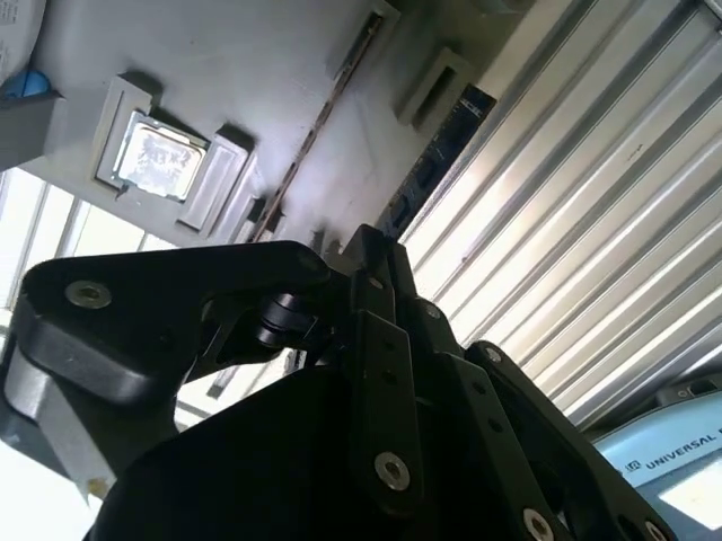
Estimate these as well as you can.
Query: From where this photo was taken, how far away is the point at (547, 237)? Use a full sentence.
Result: From the lens, the point at (547, 237) is about 249 millimeters away.
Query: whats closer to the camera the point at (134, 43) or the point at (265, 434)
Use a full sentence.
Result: Between the point at (134, 43) and the point at (265, 434), the one that comes first in depth is the point at (265, 434).
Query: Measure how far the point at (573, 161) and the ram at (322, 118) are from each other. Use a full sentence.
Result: A string stretched from the point at (573, 161) to the ram at (322, 118) would measure 130 millimeters.
